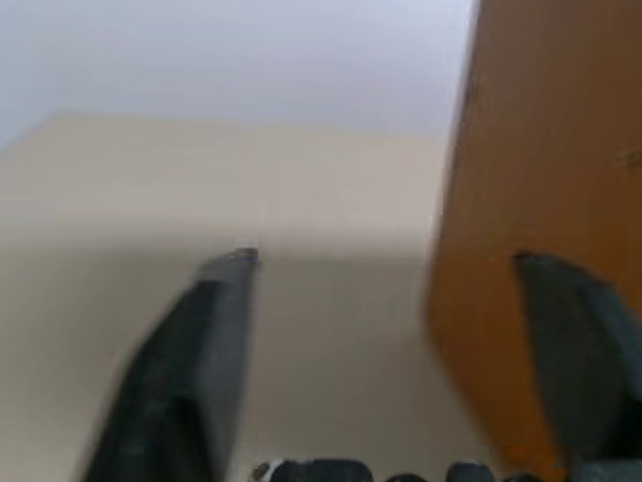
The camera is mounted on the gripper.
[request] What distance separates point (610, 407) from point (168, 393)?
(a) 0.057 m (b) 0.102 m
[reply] a
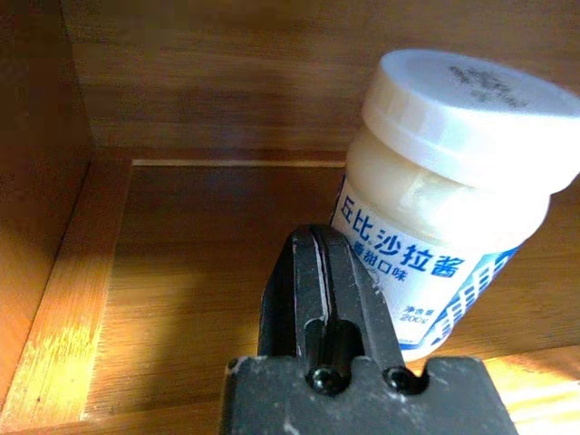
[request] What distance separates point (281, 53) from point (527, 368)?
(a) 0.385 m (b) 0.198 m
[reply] b
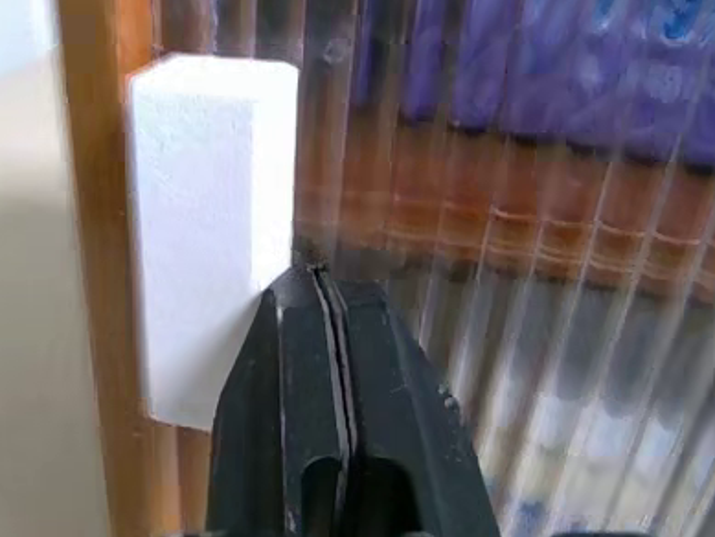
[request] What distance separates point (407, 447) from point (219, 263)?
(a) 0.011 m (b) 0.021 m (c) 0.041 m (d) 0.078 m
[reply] c
